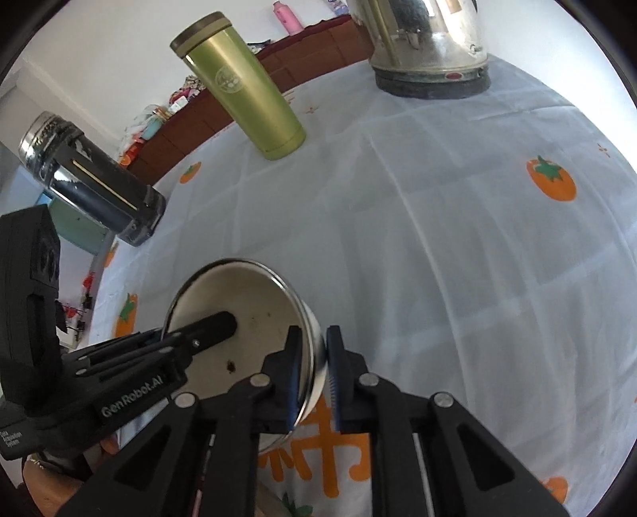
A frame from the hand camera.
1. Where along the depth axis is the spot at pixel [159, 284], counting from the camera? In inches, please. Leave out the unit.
10.7
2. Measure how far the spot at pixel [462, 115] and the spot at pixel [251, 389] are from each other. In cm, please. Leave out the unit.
27.2
